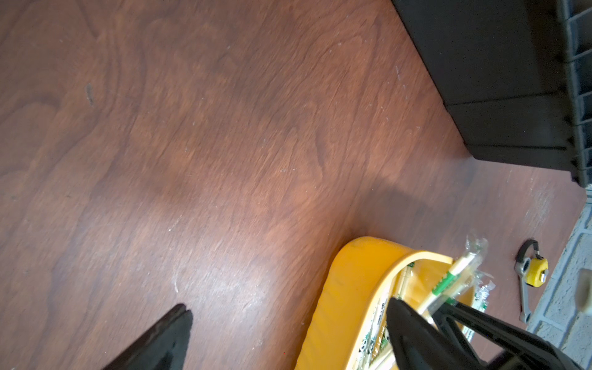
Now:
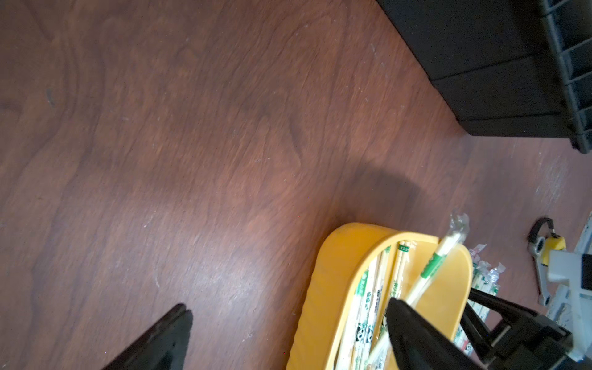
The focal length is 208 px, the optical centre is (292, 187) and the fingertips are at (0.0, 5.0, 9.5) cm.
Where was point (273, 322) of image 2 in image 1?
[282, 330]
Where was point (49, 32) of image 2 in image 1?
[95, 29]
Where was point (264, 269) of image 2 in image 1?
[279, 278]
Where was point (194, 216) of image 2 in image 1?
[218, 222]
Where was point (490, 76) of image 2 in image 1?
[503, 108]
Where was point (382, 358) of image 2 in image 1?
[381, 369]
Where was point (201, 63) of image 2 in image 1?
[240, 72]
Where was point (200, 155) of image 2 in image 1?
[229, 162]
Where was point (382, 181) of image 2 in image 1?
[394, 197]
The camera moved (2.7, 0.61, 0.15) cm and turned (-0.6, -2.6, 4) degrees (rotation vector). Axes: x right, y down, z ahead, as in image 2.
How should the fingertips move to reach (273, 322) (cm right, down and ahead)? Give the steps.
Same point in image 1: (282, 330)
Lens distortion: small
With the camera's turn undone = (282, 330) rotated by (0.6, 2.6, -4) degrees = (301, 327)
Disparity in x = 301 - 273 = 28 px
Pixels from centre = 301 - 292 = 9 px
Depth = (focal length * move right - pixels from centre * move ahead) / disparity = (208 * 2.7 - 9 * 0.15) / 28 = (561.6 - 1.35) / 28 = 560.25 / 28 = 20.0 cm
Right of the camera ≈ -1.8 cm
Down from the camera ≈ 12.1 cm
From the fingertips = (right, down, depth) - fingertips = (-1.8, 12.1, 20.0) - (0.0, 5.0, 9.5) = (-1.8, 7.1, 10.5) cm
Would closing now pinch that exact spot? no
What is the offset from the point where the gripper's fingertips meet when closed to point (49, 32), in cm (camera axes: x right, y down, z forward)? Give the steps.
Same point in image 1: (95, 29)
Lens distortion: small
With the camera's turn undone = (95, 29) rotated by (0.6, 2.6, -4) degrees = (101, 46)
Disparity in x = 101 - 49 = 52 px
Pixels from centre = 101 - 292 = -191 px
Depth = (focal length * move right - pixels from centre * move ahead) / disparity = (208 * 2.7 - (-191) * 0.15) / 52 = (561.6 - (-28.65)) / 52 = 590.25 / 52 = 11.4 cm
Right of the camera ≈ -13.4 cm
Down from the camera ≈ -8.0 cm
From the fingertips = (right, down, depth) - fingertips = (-13.4, -8.0, 11.4) - (0.0, 5.0, 9.5) = (-13.4, -13.0, 1.9) cm
Would closing now pinch that exact spot? no
